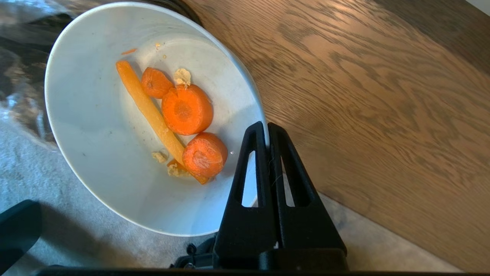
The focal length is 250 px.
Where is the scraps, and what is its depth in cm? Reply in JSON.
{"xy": [183, 110], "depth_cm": 15.1}
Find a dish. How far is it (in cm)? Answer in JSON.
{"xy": [95, 134], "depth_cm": 15.4}
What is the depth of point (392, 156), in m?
0.603
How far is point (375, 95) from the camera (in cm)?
54.1
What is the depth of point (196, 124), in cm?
15.1
